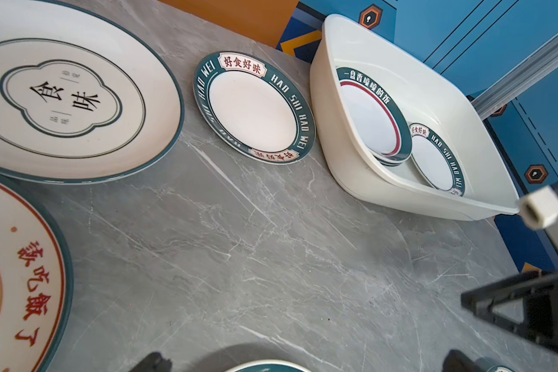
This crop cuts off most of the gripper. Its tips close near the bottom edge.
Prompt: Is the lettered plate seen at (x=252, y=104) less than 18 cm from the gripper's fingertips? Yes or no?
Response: No

